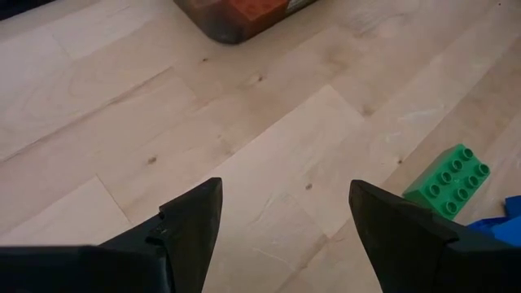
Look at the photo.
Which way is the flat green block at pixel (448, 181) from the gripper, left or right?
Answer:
Pretty sure it's right.
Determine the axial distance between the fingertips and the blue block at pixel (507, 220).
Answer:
6.6 cm in the pointing direction.
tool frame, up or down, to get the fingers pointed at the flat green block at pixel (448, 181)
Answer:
To aim directly at the flat green block at pixel (448, 181), the end effector must shift, in its own frame, down.
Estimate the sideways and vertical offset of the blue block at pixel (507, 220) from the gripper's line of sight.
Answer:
Roughly 16.8 cm to the right and 5.8 cm down.
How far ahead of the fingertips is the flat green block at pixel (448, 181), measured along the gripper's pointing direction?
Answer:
8.8 cm along the approach axis.
